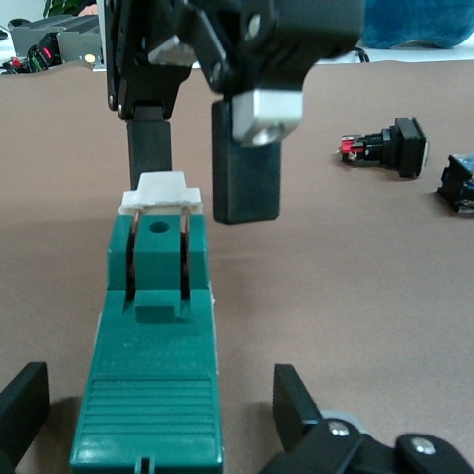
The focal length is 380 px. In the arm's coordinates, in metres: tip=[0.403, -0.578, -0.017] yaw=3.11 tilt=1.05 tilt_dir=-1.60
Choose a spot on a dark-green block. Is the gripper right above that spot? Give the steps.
Dark-green block: at (153, 375)
Where the gripper would land: (160, 385)
Gap right in the image ≈ 0.001 m
Gap up in the image ≈ -0.022 m (measured in the arm's xy plane; from this camera angle, the point appears above the landing spot)
Image right, in the arm's axes = (cos(yaw), sin(yaw)) = (cos(3.11), sin(3.11)) = (-1.000, 0.032)
Image up, in the arm's axes = (-sin(yaw), cos(yaw)) = (-0.032, -1.000)
Move = gap right × image right + gap up × image up = 0.001 × (-1.000, 0.032) + (-0.022) × (-0.032, -1.000) = (0.000, 0.022) m
New position = tip + move = (0.403, -0.578) + (0.000, 0.022) = (0.403, -0.556) m
Distance to move = √(0.000² + 0.022²) = 0.022 m
Lined up (within 0.02 m)? 0.022 ≥ 0.02, so no
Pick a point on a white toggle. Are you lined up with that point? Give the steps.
White toggle: at (159, 191)
Where the gripper would land: (160, 385)
Gap right in the image ≈ 0.000 m
Gap up in the image ≈ 0.067 m
Image right, in the arm's axes = (cos(yaw), sin(yaw)) = (cos(3.11), sin(3.11)) = (-1.000, 0.032)
Image up, in the arm's axes = (-sin(yaw), cos(yaw)) = (-0.032, -1.000)
Move = gap right × image right + gap up × image up = 0.000 × (-1.000, 0.032) + 0.067 × (-0.032, -1.000) = (-0.002, -0.067) m
New position = tip + move = (0.403, -0.578) + (-0.002, -0.067) = (0.401, -0.645) m
Distance to move = √((-0.002)² + (-0.067)²) = 0.067 m
Lined up (within 0.02 m)? 0.067 ≥ 0.02, so no
